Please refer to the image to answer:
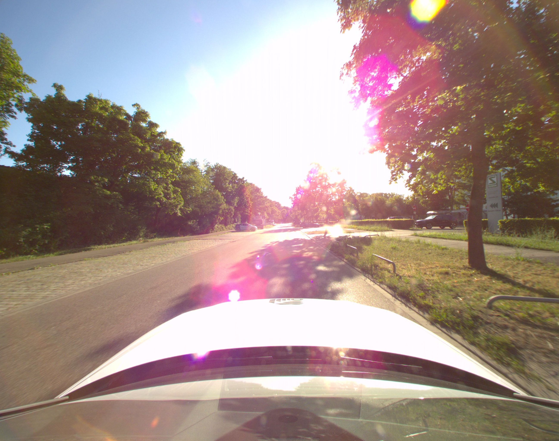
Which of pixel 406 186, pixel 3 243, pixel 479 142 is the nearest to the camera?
pixel 479 142

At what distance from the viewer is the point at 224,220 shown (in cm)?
4338

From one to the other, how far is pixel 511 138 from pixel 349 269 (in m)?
4.67

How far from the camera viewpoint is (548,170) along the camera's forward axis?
12423 mm

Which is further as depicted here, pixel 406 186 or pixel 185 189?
pixel 185 189

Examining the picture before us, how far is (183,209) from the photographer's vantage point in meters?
24.6

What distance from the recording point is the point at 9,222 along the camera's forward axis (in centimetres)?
1091

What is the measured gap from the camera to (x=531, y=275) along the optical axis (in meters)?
4.81

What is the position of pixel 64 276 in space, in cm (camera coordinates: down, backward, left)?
(184, -682, 713)

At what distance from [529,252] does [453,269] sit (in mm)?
4607

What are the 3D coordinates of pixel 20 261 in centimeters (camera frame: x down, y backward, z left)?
(194, -981, 1233)

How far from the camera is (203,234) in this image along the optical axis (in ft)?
96.0

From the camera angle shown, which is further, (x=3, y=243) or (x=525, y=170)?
(x=525, y=170)

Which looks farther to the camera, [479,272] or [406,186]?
[406,186]

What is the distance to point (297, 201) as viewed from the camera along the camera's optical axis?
59.1 metres

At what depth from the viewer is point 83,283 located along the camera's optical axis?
6034mm

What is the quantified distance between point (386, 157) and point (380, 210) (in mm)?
69726

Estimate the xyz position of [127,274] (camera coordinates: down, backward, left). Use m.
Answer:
(1.84, -7.06, 5.26)

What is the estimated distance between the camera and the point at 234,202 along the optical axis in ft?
169

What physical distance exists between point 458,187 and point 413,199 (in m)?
11.5

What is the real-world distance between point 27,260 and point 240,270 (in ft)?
37.3

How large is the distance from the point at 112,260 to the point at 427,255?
45.3 feet

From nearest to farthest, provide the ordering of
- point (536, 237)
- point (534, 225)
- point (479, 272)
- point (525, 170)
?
point (479, 272) → point (536, 237) → point (534, 225) → point (525, 170)
